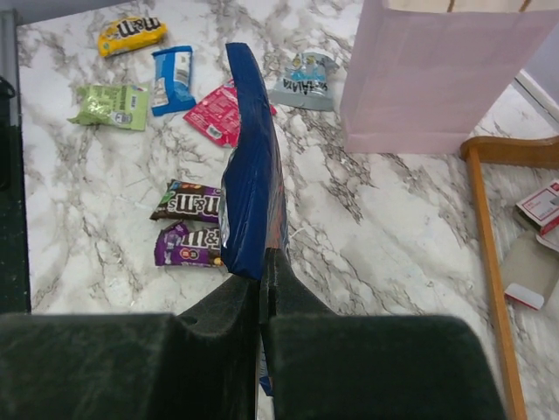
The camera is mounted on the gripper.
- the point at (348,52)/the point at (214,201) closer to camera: The point at (214,201).
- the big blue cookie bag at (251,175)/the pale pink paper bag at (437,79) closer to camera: The big blue cookie bag.
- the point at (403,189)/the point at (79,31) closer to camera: The point at (403,189).
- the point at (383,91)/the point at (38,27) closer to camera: The point at (383,91).
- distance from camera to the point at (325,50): 55.6 cm.
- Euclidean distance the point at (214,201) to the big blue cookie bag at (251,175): 27.5 cm.
